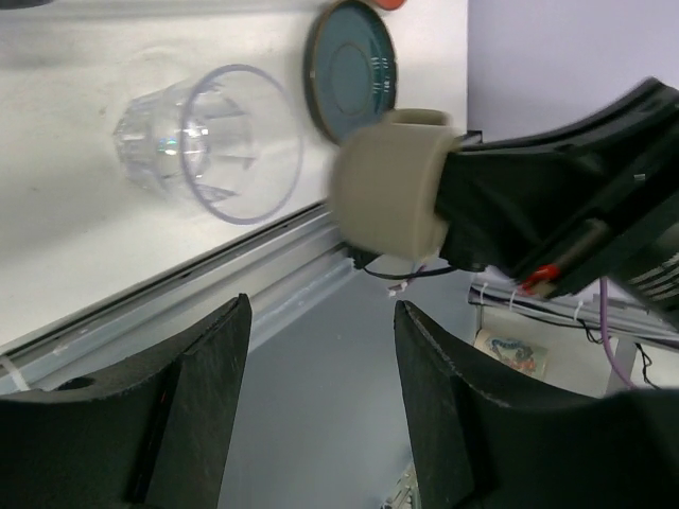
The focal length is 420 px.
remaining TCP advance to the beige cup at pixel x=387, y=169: 66 mm
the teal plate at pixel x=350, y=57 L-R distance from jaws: right: 14 mm
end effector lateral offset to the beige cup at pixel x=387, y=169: right: 27 mm
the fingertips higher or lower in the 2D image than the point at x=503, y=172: lower
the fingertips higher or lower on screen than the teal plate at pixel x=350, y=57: lower
